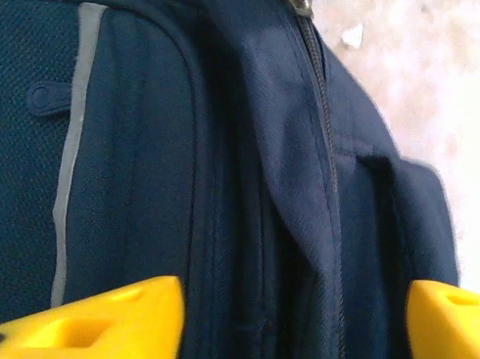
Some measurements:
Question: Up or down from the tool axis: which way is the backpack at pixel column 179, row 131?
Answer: up

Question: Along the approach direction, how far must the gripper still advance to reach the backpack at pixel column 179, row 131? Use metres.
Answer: 0.052

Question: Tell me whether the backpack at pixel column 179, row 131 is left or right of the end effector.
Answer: left

